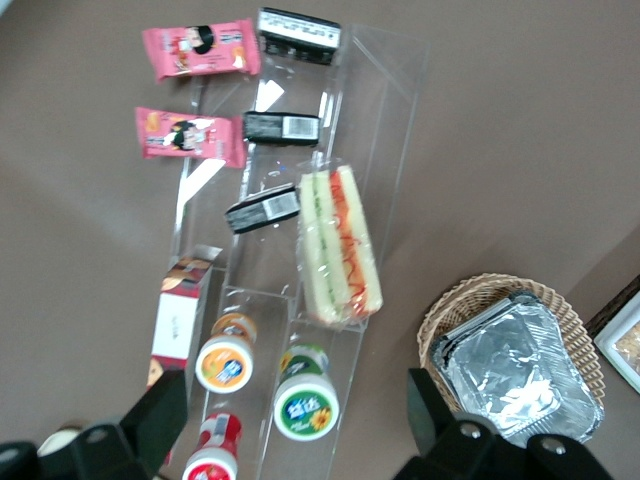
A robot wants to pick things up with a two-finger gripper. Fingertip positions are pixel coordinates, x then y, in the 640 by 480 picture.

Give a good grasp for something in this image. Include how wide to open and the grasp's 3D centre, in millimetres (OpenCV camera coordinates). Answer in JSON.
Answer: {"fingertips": [[206, 22], [216, 90]], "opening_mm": 74, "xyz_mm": [-131, -213, 445]}

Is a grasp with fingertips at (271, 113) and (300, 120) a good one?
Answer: No

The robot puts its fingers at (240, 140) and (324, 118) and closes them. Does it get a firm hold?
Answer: Yes

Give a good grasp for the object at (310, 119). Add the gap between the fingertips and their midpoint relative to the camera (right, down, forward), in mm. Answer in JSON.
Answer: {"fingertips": [[281, 156], [284, 104]], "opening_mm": 51, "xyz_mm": [-42, -112, 392]}

